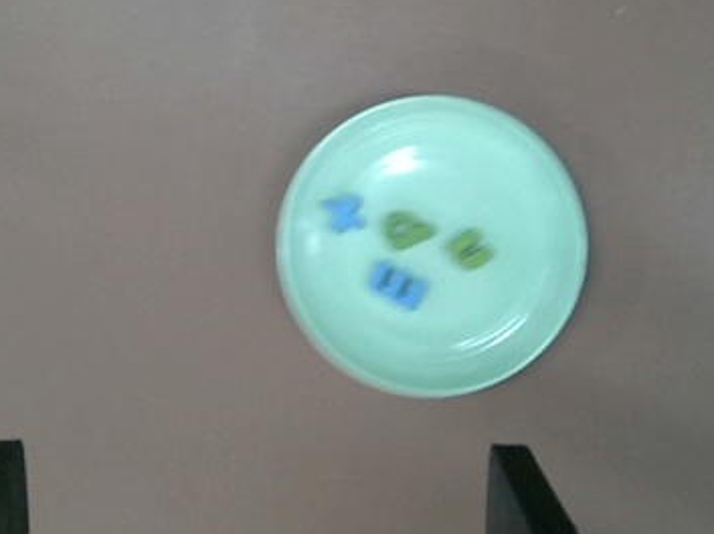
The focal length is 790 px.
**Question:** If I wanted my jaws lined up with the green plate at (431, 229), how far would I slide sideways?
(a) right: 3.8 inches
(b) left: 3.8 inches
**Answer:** a

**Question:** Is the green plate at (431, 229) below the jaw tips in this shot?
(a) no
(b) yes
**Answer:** a

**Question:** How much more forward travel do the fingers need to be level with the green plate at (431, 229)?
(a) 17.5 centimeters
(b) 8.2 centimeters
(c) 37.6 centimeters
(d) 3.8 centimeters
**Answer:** c

